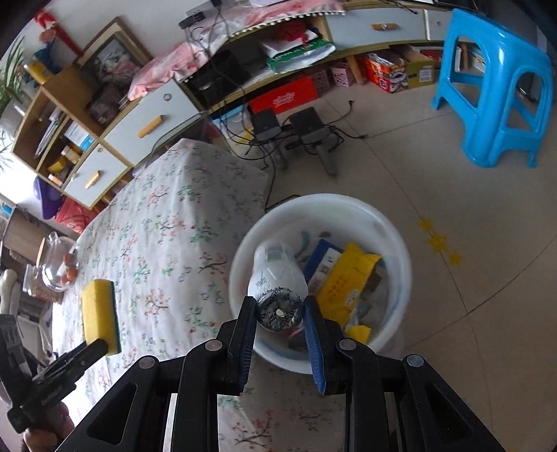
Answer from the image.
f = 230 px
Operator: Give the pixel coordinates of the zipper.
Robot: zipper not found
Operator: In this image, which is closer: the yellow packet at (346, 281) or the surface at (386, 219)?
Robot: the surface at (386, 219)
Operator: What depth would a depth sensor at the camera report for the small white bottle? Round it.
Robot: 5in
Operator: Is distance camera to the white basin at (337, 208) smaller than 4in? (yes/no)
Robot: no
